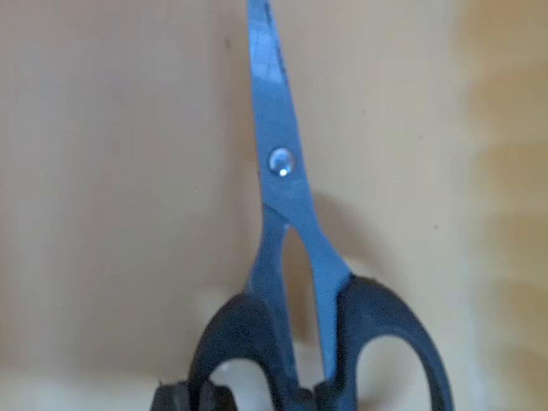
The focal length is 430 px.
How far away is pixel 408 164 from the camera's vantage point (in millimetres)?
120

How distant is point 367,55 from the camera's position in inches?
4.49

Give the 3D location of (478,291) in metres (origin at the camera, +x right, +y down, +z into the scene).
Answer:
(0.051, 0.020, 0.128)

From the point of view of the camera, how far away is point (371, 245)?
11.9cm

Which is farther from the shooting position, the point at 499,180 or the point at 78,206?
the point at 499,180

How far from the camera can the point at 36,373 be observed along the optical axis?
0.101m

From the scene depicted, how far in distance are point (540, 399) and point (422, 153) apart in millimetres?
62

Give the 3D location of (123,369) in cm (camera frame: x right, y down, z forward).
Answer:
(-3.8, 3.9, 10.7)

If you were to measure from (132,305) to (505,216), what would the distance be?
3.80 inches

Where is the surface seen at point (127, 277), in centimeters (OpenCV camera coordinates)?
(-3.7, 1.7, 10.4)

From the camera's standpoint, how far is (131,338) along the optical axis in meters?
0.106

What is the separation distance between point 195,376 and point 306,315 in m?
0.031

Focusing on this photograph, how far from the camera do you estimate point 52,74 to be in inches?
3.74

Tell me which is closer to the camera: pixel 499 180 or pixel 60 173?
pixel 60 173

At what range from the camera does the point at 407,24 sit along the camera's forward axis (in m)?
0.116

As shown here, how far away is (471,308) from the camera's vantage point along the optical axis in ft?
0.420

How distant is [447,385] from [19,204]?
0.108m

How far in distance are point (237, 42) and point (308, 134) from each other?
0.093 ft

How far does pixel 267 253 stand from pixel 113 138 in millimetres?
45

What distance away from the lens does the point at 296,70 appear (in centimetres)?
11.0
